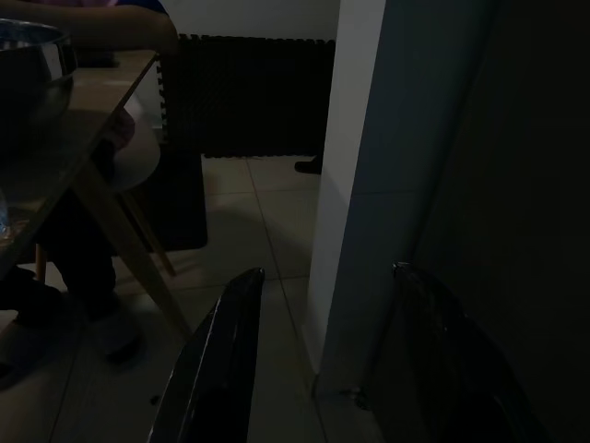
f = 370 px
Which is nearer to us in this shot, the point at column 238, row 326 or the point at column 54, row 197?

the point at column 238, row 326

What's the camera depth reading for the point at column 442, row 195?

523 millimeters

How far does the camera sit from the point at column 329, row 218?

653 millimeters

How far away from the viewer does the point at column 290, row 398 sit?

857 millimeters

What's the spatial distance between the point at column 54, row 197 and the point at column 290, row 398?

759 millimeters

The point at column 329, row 218 to the point at column 447, row 158, how far?

223 millimeters

camera to the point at column 447, row 158 distance pls

508 millimeters

For this image, determine the depth of the point at column 124, row 309.

937 millimeters

